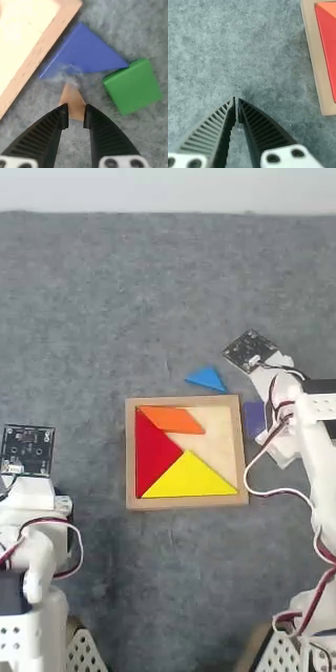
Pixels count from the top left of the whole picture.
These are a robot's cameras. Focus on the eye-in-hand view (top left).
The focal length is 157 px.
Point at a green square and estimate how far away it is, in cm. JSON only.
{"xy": [133, 86], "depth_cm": 11.1}
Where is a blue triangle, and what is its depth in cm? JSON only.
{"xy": [86, 56], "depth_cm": 10.5}
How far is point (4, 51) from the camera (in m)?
0.11
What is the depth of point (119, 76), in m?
0.11
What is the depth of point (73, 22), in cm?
10.6
